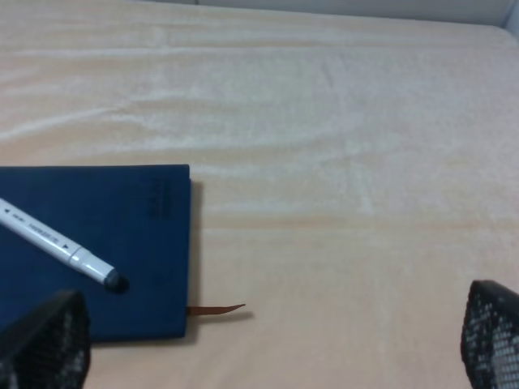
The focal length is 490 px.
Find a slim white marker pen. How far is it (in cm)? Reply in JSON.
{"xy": [58, 246], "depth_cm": 36.8}
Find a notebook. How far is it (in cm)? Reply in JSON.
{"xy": [126, 214], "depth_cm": 40.9}
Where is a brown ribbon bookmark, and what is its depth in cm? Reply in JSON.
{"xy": [193, 311], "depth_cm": 36.8}
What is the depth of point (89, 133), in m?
0.485
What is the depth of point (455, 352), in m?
0.368
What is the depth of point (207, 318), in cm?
37.3
